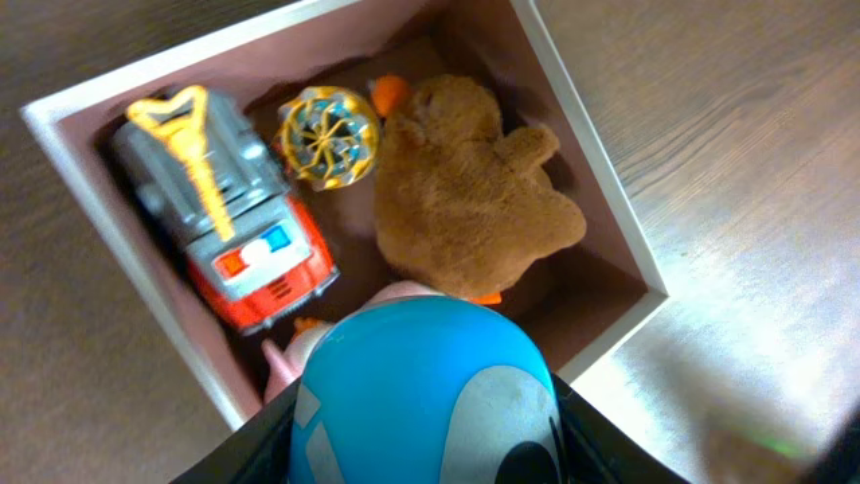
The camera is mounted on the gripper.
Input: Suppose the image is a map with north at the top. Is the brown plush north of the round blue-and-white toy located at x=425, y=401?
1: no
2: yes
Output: 2
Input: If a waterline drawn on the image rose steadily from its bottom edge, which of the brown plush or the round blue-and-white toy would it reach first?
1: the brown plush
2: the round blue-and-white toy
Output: 2
